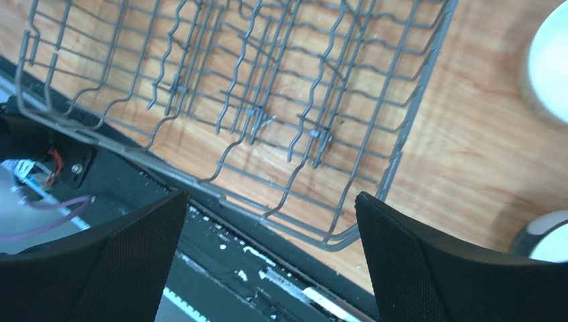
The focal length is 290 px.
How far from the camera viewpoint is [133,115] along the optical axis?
0.413 meters

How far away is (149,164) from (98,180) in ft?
0.320

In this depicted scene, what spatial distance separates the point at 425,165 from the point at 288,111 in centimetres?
16.5

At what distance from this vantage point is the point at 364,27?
1.049ft

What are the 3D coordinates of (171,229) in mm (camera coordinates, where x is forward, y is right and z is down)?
(129, -49, 32)

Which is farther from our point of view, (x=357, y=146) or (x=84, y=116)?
(x=84, y=116)

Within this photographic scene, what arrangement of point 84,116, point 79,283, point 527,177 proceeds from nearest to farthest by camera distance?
point 79,283 < point 527,177 < point 84,116

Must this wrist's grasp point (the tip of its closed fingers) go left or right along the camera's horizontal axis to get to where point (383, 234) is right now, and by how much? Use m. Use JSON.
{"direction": "right", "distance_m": 0.045}

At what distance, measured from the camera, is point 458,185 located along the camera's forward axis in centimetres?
29.8

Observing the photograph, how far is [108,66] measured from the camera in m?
0.425

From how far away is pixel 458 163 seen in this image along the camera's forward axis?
0.298 m

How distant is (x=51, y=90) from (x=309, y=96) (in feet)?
1.375

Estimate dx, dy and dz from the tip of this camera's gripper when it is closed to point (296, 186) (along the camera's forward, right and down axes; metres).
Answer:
(0.197, 0.024, 0.013)

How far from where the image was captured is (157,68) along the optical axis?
403 millimetres

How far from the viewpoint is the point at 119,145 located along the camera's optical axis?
1.175ft

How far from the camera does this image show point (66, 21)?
0.441 m

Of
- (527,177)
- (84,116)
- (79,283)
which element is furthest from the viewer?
(84,116)

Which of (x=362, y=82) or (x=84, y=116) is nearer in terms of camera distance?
(x=362, y=82)

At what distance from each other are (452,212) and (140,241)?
0.997ft

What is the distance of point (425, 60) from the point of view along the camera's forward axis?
0.300m

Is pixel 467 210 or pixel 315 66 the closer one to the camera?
pixel 467 210

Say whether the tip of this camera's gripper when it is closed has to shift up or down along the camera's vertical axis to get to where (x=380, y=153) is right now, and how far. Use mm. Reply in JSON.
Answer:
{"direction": "up", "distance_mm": 26}

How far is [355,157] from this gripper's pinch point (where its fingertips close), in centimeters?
20.1

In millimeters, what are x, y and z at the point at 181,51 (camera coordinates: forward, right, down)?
(392, -136, -147)

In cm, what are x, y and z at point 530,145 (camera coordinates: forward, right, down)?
(28.1, 24.5, -1.3)

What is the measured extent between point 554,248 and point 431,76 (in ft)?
0.609

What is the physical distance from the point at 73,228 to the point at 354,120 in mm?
446
